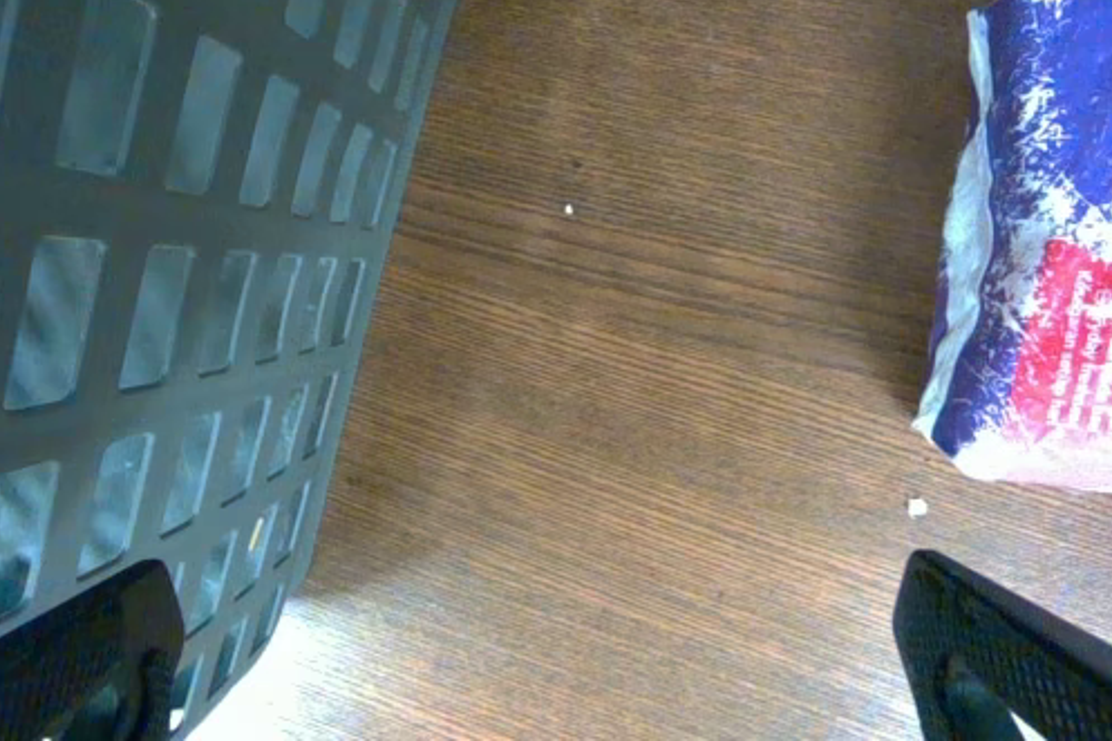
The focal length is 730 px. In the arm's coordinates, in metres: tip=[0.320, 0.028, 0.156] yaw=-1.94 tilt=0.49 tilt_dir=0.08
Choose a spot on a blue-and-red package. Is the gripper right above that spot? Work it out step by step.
Blue-and-red package: pixel (1090, 392)
Spot straight below the gripper: (647, 428)
Gap right in the image ~ 0.112 m
Gap up in the image ~ 0.022 m
Image right, in the arm's axes = (cos(yaw), sin(yaw)) = (cos(-1.94), sin(-1.94)) = (-0.361, -0.933)
Image up, in the arm's axes = (-sin(yaw), cos(yaw)) = (0.933, -0.361)
Move = gap right * image right + gap up * image up = 0.112 * (-0.361, -0.933) + 0.022 * (0.933, -0.361) = (-0.020, -0.112) m
Goal = tip + move = (0.320, 0.028) + (-0.020, -0.112) = (0.300, -0.084) m
Distance to move = sqrt((-0.020)**2 + (-0.112)**2) = 0.114 m
Lined up (within 0.02 m)? 0.114 >= 0.02, so no
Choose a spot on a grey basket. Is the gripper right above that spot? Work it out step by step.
Grey basket: pixel (130, 101)
Spot straight below the gripper: (647, 428)
Gap right in the image ~ -0.067 m
Gap up in the image ~ 0.070 m
Image right, in the arm's axes = (cos(yaw), sin(yaw)) = (cos(-1.94), sin(-1.94)) = (-0.361, -0.933)
Image up, in the arm's axes = (-sin(yaw), cos(yaw)) = (0.933, -0.361)
Move = gap right * image right + gap up * image up = -0.067 * (-0.361, -0.933) + 0.070 * (0.933, -0.361) = (0.089, 0.037) m
Goal = tip + move = (0.320, 0.028) + (0.089, 0.037) = (0.409, 0.065) m
Distance to move = sqrt(0.089**2 + 0.037**2) = 0.096 m
Lined up (within 0.02 m)? 0.096 >= 0.02, so no
